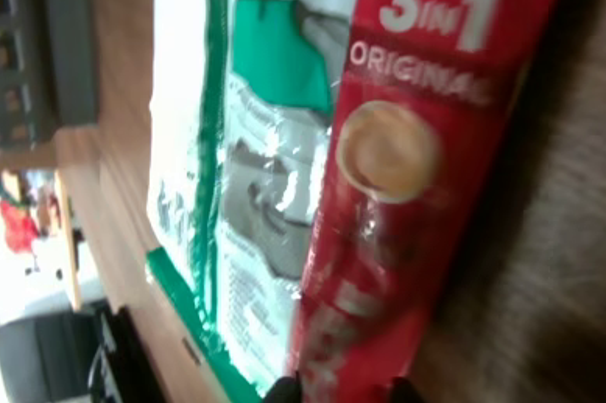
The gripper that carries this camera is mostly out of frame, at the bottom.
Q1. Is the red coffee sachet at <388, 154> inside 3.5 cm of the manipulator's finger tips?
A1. Nope

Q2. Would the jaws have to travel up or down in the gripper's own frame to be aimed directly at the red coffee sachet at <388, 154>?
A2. Up

